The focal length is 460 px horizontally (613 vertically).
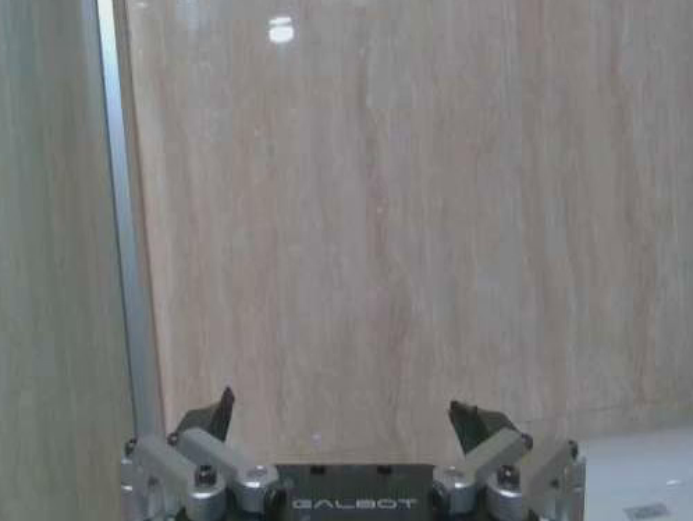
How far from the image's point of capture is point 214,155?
0.694m

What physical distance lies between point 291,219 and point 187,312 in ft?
0.641

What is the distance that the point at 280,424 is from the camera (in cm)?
69.5

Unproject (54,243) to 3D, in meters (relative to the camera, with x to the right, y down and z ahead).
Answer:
(-0.443, -0.020, 0.661)

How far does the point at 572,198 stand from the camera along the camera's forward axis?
722mm

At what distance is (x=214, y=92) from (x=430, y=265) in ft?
1.285

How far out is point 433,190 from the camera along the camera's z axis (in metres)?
0.708

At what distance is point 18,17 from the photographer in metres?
0.662

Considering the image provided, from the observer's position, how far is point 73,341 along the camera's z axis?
2.149 feet

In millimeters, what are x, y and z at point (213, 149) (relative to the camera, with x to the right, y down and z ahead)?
(-208, -129, 694)

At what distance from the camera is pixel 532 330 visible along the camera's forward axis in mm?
724

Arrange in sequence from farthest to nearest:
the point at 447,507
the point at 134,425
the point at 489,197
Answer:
the point at 489,197, the point at 134,425, the point at 447,507

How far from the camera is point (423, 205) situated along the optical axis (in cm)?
70.8

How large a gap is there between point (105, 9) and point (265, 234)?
13.11 inches

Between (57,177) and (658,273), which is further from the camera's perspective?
(658,273)

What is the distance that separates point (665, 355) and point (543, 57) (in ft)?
1.338

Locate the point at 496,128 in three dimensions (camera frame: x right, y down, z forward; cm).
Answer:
(23.1, -15.3, 71.3)

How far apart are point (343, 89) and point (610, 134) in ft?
1.386

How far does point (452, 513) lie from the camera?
128 millimetres

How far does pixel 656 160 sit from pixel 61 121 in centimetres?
92.3

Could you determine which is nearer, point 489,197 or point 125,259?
point 125,259

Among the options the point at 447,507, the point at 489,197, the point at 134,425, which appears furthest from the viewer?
the point at 489,197

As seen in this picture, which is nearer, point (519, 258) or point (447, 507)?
point (447, 507)
